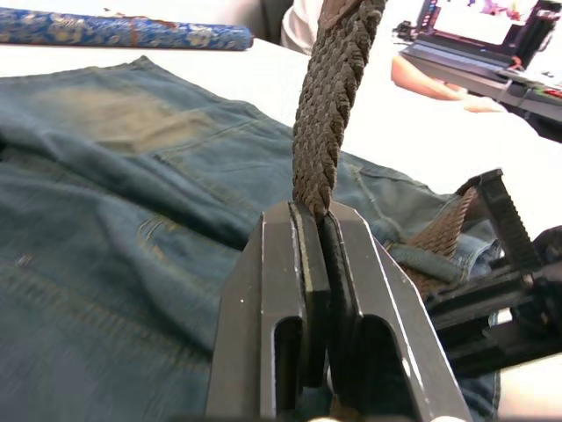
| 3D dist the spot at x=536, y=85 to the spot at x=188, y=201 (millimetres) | 1445 |
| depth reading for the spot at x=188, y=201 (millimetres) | 235 |
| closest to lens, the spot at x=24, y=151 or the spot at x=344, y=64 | spot at x=344, y=64 |
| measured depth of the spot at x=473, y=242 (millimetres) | 241 |
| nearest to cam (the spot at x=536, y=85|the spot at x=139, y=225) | spot at x=139, y=225 |
